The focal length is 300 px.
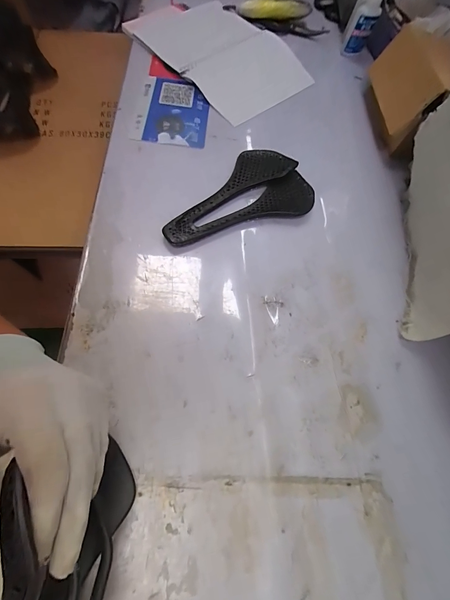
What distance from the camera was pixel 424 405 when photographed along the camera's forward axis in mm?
354

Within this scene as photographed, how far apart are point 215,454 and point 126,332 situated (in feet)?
0.519

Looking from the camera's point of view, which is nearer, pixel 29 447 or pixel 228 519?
pixel 29 447

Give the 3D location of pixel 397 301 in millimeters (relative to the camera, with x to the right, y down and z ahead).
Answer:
(216, 0, 400)

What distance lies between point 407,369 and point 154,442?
0.294 metres

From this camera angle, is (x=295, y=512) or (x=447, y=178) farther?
(x=447, y=178)

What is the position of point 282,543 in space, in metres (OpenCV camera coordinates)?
(0.050, 0.218, 0.285)

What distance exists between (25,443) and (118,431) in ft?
0.448

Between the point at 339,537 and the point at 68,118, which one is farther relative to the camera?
the point at 68,118

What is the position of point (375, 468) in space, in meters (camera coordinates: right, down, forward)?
(0.149, 0.168, 0.323)

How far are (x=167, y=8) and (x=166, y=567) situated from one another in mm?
880

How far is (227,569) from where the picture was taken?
0.889ft

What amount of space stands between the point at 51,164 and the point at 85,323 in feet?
1.560

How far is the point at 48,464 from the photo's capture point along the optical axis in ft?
0.560

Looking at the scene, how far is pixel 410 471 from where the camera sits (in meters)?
0.327

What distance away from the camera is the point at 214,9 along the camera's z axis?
1.849 feet

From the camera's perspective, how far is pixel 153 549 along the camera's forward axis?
26.6 cm

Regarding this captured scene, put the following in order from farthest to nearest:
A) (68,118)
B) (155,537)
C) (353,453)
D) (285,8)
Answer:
(68,118) → (285,8) → (353,453) → (155,537)

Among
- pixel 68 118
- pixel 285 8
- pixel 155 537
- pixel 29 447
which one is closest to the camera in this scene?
pixel 29 447

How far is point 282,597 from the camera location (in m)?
0.270

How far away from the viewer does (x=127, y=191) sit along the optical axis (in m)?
0.413

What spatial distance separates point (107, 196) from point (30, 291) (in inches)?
19.84

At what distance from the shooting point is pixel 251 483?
0.299 meters
